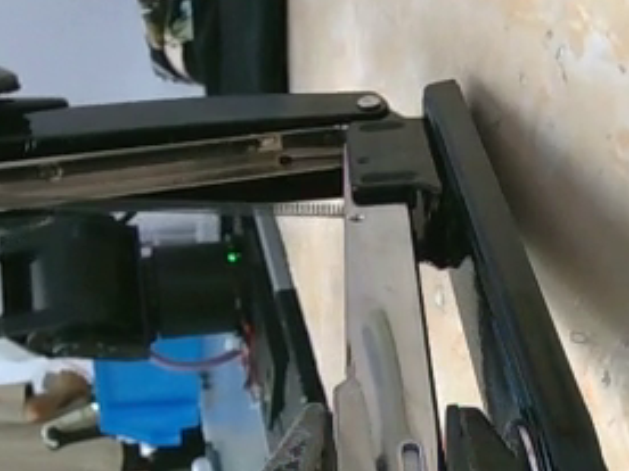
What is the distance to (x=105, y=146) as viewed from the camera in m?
0.228

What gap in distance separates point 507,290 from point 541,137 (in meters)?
0.053

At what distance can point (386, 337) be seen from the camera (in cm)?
15.5

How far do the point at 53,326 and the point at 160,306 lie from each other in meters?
0.068

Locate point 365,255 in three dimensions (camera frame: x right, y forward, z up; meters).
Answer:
(0.010, 0.176, -0.004)

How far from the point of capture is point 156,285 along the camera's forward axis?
1.904ft

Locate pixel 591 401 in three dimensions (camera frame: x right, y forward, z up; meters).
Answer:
(0.058, 0.179, -0.035)

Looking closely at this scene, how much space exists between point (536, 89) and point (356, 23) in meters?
0.150

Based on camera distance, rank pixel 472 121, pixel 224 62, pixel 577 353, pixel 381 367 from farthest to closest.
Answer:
pixel 224 62, pixel 472 121, pixel 577 353, pixel 381 367

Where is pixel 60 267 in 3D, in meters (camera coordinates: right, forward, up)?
(-0.149, 0.552, -0.020)

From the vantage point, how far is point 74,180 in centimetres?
23.1

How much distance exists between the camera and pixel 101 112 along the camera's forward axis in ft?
0.774

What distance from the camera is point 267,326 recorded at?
0.534 metres

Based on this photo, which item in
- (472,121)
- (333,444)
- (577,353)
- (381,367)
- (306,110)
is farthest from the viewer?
(306,110)

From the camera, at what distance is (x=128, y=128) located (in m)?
0.227

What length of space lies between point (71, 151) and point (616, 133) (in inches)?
5.25

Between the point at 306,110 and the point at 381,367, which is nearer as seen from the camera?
the point at 381,367

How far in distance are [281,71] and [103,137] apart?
0.242 meters

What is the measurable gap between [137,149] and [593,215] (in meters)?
0.113

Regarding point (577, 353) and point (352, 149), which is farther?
point (352, 149)

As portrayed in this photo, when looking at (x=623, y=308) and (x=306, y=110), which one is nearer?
(x=623, y=308)

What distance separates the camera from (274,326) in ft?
1.727

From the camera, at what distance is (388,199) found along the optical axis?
192 millimetres
